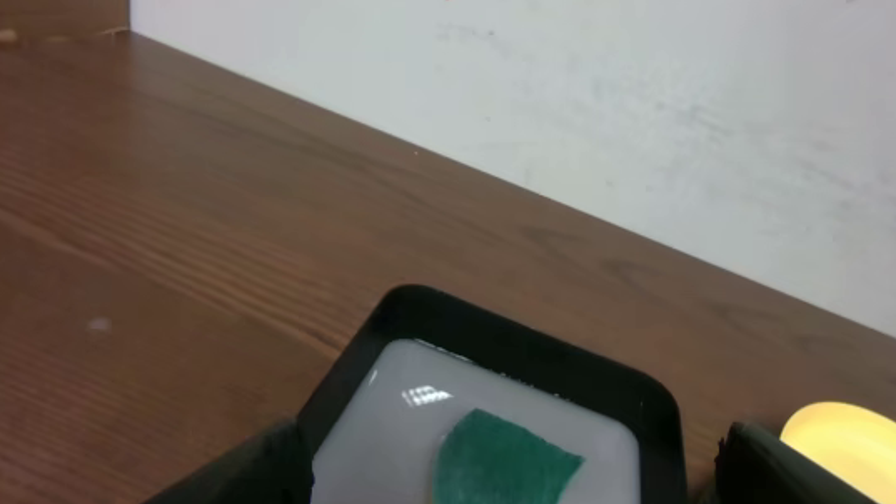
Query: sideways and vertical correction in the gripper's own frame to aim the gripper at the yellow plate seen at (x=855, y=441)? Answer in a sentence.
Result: To line the gripper up with the yellow plate seen at (x=855, y=441) in its own frame, it should move 231 millimetres right and 202 millimetres down.
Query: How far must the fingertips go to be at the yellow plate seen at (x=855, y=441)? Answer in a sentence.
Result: Right now, the yellow plate is 367 millimetres from the gripper tips.
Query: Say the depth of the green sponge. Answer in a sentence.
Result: The distance from the camera to the green sponge is 253 millimetres.
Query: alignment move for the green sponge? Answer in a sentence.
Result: The sideways and vertical offset from the gripper's axis to the green sponge is 6 millimetres left and 130 millimetres down.
